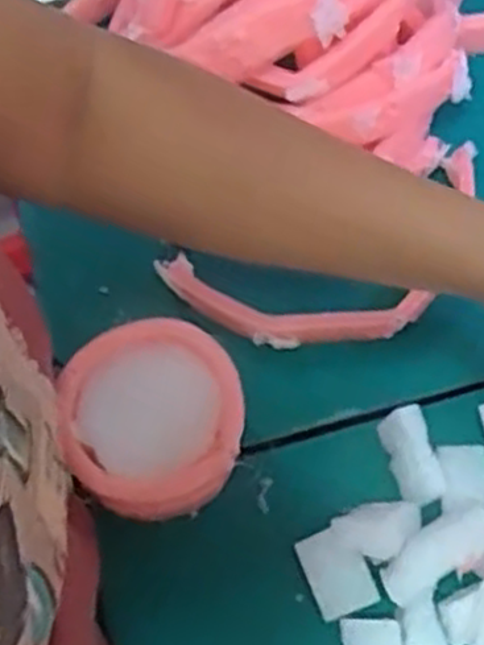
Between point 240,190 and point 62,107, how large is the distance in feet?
0.263

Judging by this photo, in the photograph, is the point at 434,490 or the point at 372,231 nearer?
the point at 372,231

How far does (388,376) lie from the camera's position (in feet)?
1.952

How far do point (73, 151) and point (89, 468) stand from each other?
0.653 feet

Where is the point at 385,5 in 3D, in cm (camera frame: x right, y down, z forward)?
(8.7, -19.1, 56.1)

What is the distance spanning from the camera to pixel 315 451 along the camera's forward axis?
1.931 feet

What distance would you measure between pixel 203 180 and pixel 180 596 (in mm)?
274

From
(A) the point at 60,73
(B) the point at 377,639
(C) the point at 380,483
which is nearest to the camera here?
(A) the point at 60,73

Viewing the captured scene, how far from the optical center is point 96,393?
0.528 metres

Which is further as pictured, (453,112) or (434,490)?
(453,112)

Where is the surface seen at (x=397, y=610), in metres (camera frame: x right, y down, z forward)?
(0.087, 0.160, 0.529)

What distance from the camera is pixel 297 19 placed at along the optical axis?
54.2 cm

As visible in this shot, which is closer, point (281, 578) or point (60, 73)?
point (60, 73)

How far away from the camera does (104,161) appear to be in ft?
1.274

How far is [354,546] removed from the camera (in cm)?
52.9

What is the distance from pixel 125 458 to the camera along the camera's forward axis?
0.522 metres

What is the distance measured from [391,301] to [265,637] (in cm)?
21.3

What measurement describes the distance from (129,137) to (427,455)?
0.279 meters

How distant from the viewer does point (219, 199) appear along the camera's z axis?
39.8cm

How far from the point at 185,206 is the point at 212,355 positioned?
5.95 inches

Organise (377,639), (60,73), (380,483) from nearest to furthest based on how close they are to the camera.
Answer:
(60,73) → (377,639) → (380,483)

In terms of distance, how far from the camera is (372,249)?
40.1cm

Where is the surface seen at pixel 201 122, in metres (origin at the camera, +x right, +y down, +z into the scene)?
(-0.017, -0.083, 0.389)
